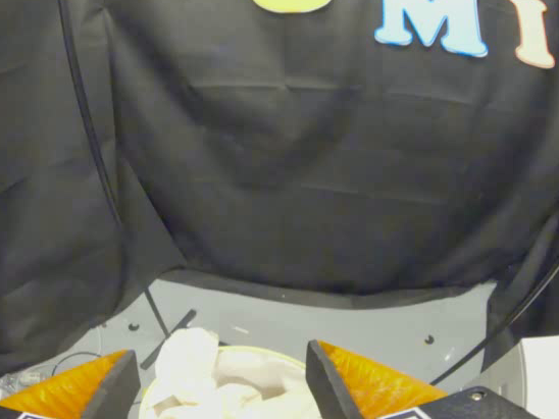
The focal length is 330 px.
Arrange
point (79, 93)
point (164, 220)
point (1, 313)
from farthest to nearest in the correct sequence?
point (164, 220) > point (1, 313) > point (79, 93)

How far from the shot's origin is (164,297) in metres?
1.353

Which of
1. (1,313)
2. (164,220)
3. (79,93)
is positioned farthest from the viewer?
(164,220)

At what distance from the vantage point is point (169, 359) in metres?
0.633

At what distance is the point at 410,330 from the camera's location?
4.121 feet

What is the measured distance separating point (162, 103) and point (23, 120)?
486 mm

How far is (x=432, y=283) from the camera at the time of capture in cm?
137.3

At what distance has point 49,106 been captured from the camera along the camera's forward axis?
809 millimetres

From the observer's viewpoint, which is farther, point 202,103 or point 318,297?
point 318,297

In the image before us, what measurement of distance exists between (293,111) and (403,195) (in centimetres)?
50.1

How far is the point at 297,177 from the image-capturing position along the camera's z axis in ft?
3.652

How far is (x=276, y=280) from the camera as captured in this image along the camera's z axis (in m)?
1.405

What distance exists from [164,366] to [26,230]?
727 millimetres

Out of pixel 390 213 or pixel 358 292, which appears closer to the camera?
pixel 390 213

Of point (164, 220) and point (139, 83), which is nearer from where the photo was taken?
point (139, 83)

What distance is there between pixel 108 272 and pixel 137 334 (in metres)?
0.335

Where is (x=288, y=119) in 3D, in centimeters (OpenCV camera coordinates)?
(3.5, -32.5, 100.9)

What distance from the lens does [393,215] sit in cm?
114.6

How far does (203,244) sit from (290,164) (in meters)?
0.558

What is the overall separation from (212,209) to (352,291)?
2.455ft

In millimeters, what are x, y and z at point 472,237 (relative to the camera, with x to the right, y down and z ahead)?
(817, 136, 1187)

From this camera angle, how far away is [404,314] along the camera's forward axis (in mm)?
1324

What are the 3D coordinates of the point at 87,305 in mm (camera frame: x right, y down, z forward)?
(-800, 484, 1160)
